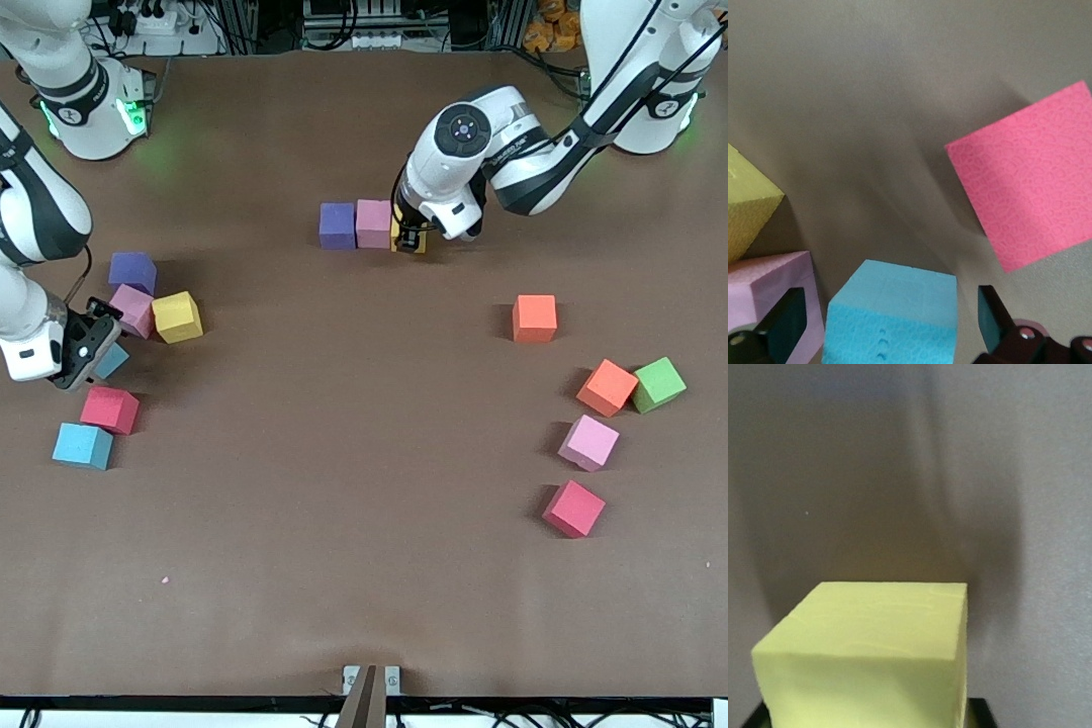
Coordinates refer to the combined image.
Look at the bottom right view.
Prompt: Up or down, going by the wrist camera, to point the end effector at the yellow cube seen at (866,699)?
Response: Up.

